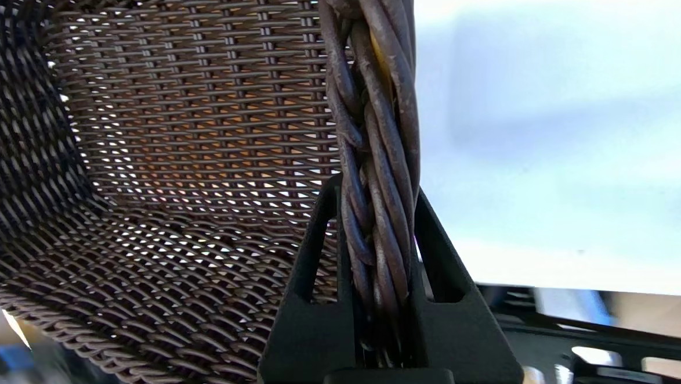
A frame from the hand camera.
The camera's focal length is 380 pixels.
<question>Work out how far the surface at (450, 210) is from the camera's viewpoint.</question>
<answer>38.0 centimetres</answer>
<question>Work out how far the surface at (513, 132) is from the camera's viewpoint.</question>
<answer>32.8 centimetres</answer>
<question>Work out how far the surface at (655, 336) is from the camera's viewpoint.</question>
<answer>31.2 centimetres</answer>
<question>Work out how far the surface at (665, 68) is from the camera's viewpoint.</question>
<answer>26.6 centimetres</answer>
